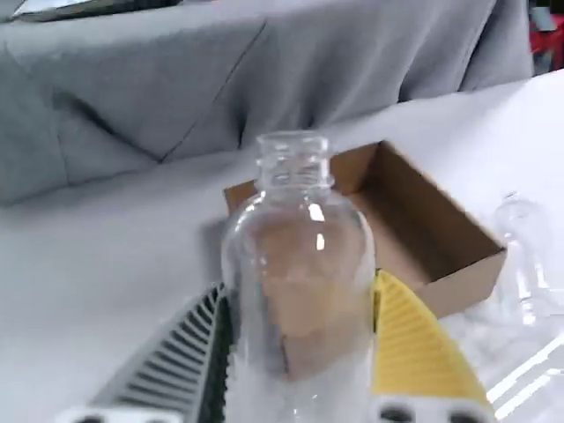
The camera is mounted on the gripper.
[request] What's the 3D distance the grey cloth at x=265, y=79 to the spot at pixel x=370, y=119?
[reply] 174 millimeters
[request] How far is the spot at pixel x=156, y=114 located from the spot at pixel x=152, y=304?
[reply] 182 millimeters
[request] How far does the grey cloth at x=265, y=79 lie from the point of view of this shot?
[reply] 373 millimeters
